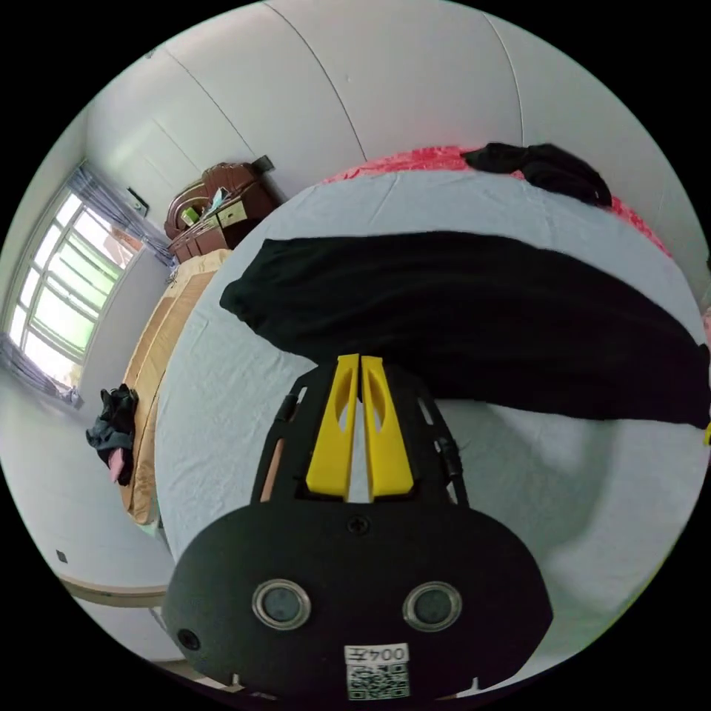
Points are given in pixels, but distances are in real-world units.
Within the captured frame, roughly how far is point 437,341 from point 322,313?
0.153 m

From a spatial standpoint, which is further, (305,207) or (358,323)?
(305,207)

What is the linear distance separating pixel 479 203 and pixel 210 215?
181.5cm

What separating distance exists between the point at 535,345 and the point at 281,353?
32.9 cm

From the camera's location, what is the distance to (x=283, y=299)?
1.009 ft

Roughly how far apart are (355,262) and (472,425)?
26.2 cm

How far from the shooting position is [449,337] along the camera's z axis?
209 millimetres

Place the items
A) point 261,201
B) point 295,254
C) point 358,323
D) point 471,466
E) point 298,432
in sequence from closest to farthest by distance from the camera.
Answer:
1. point 298,432
2. point 471,466
3. point 358,323
4. point 295,254
5. point 261,201

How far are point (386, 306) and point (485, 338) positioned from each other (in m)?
0.118

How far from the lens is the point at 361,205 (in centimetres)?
40.3

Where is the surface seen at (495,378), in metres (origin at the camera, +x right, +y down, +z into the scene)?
(0.134, 0.016, 0.181)

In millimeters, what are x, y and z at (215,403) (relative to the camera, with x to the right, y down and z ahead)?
(-258, 72, 314)

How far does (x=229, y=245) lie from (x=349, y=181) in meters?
1.305

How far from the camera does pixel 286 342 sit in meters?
0.289

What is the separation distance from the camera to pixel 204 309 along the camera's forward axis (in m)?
0.461

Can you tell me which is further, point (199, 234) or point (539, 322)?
point (199, 234)

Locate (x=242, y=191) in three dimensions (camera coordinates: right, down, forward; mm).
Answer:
(-767, -1113, 940)

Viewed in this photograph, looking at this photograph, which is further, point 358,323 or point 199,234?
point 199,234

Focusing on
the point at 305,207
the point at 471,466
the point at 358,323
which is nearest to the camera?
the point at 471,466

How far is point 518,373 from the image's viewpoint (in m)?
0.172

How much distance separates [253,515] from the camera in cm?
4.5

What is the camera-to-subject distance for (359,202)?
41.4cm

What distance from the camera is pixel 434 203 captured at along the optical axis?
1.091 feet
